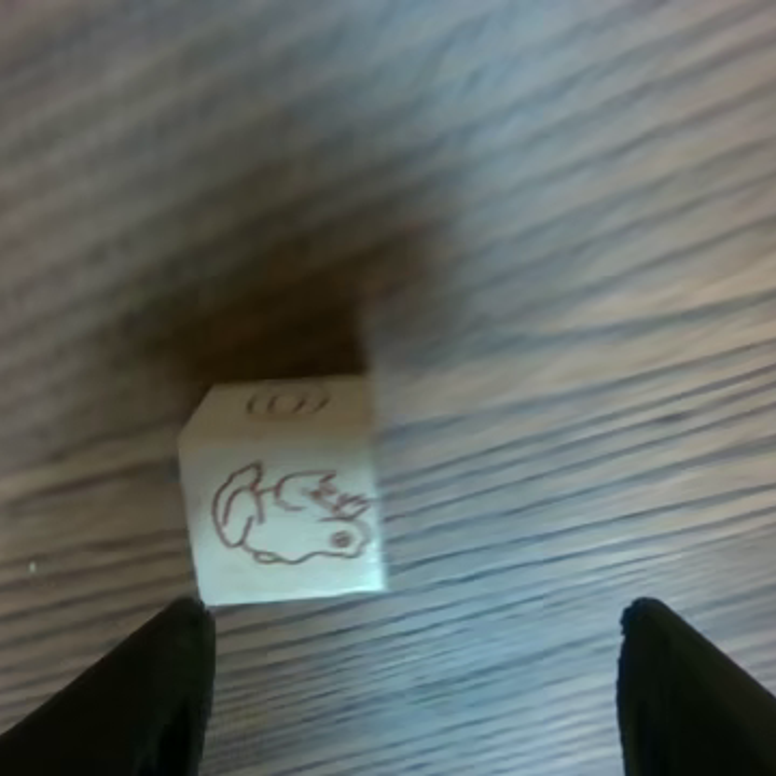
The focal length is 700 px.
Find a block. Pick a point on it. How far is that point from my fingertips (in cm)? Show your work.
Where the fingertips would meet: pixel (400, 637), depth ~ 9.5 cm
Block: pixel (279, 477), depth ~ 10.7 cm
Ahead = object depth - fingertip depth = 10.7 - 9.5 = 1.2 cm
Right of the fingertips ~ -1.9 cm
Down from the fingertips ~ -2.0 cm
Total distance = sqrt(ahead**2 + right**2 + down**2) = sqrt(1.2**2 + (-1.9)**2 + (-2.0)**2) = 3.0 cm
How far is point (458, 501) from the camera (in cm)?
14.4
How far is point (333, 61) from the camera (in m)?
0.12
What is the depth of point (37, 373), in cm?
13.2
